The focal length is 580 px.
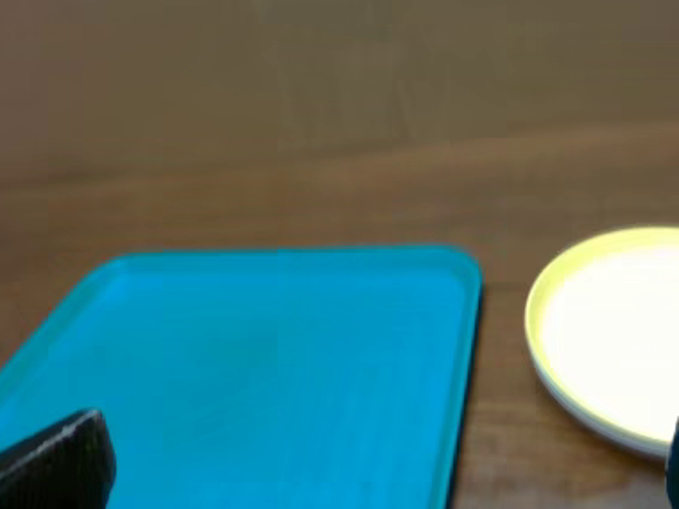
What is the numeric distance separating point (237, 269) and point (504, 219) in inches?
10.31

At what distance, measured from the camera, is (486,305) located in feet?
1.50

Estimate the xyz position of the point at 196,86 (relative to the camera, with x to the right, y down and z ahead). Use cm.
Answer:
(-17.7, -21.0, 73.3)

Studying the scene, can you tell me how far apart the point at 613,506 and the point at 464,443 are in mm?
93

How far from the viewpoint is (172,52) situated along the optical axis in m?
0.71

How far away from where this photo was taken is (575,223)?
500 mm

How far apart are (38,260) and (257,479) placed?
0.47 metres

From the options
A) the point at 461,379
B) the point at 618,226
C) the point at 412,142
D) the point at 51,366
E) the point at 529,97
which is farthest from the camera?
the point at 412,142

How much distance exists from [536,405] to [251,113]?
20.17 inches

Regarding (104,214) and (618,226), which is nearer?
(618,226)

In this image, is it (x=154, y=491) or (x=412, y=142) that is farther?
(x=412, y=142)

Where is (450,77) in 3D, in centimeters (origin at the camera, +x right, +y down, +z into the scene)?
(12.4, -19.6, 62.9)

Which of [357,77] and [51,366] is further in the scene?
[357,77]

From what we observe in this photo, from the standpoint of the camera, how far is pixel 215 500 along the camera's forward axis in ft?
1.28

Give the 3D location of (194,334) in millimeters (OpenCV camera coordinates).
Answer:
(-126, 70, 528)

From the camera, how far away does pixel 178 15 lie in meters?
0.68

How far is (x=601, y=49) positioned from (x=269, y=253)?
1.287ft

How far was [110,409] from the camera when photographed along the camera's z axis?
48.3cm

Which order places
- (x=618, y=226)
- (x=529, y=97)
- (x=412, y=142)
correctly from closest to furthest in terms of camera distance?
1. (x=618, y=226)
2. (x=529, y=97)
3. (x=412, y=142)

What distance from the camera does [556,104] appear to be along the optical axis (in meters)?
0.61

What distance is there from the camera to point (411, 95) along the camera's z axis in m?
0.66

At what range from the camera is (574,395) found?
0.34 metres

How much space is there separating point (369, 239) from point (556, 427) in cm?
26.7
